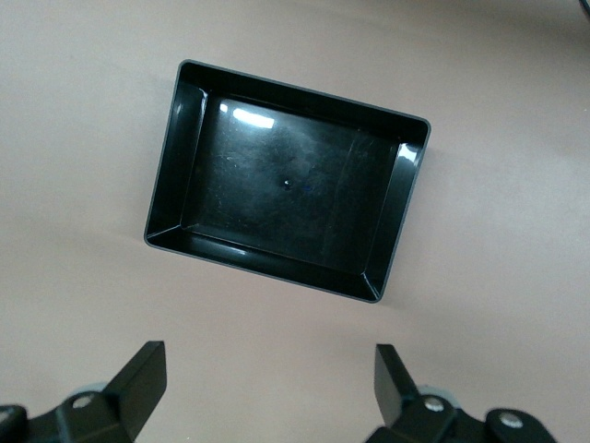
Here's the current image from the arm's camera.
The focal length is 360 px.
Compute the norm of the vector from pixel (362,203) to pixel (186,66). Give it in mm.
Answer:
306 mm
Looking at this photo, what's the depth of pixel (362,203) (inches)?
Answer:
21.4 in
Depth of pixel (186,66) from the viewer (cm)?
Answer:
43.5 cm
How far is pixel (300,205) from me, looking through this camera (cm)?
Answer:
54.8 cm
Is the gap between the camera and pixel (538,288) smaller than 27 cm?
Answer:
no
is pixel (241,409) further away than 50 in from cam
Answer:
no
